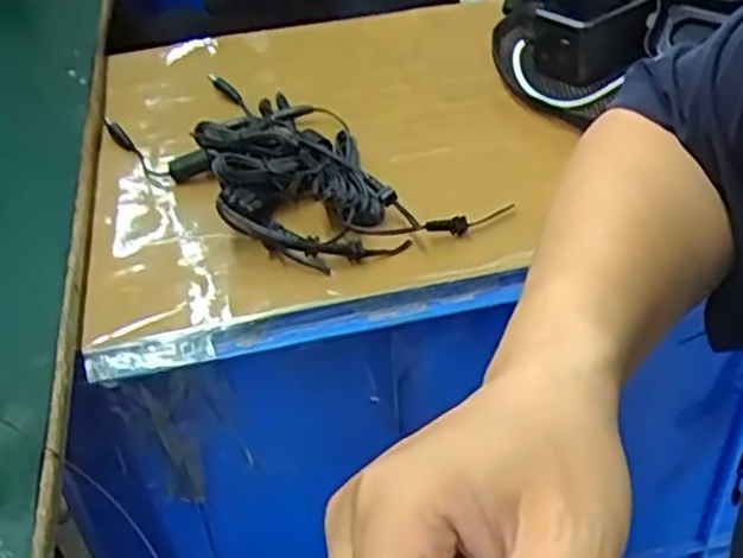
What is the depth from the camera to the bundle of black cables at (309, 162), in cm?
50.7
